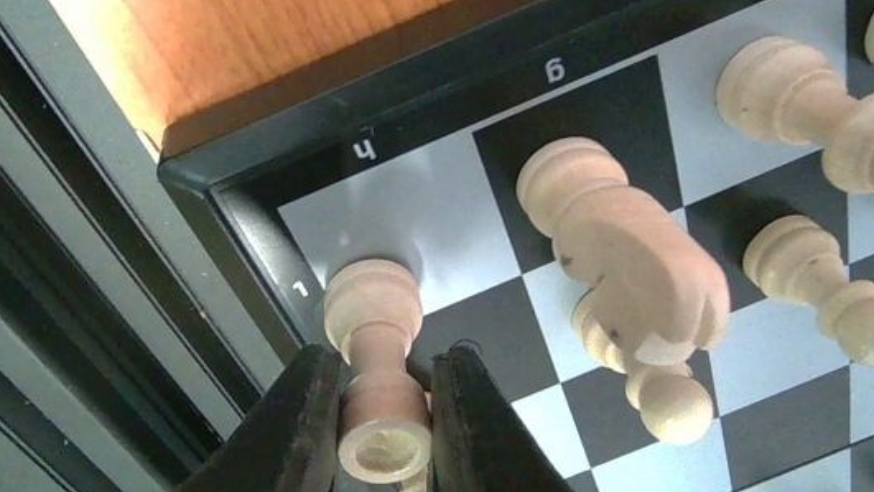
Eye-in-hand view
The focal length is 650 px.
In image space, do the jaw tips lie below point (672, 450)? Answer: No.
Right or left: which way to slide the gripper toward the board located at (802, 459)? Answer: To center on the board located at (802, 459), the arm must translate right.
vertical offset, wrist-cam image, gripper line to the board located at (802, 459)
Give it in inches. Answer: Seen from the wrist camera, the board located at (802, 459) sits off the gripper axis vertically, at 2.6 in down.
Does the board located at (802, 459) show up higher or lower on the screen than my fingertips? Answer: The board located at (802, 459) is lower in the camera image.
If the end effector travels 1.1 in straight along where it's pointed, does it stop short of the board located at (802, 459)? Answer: Yes
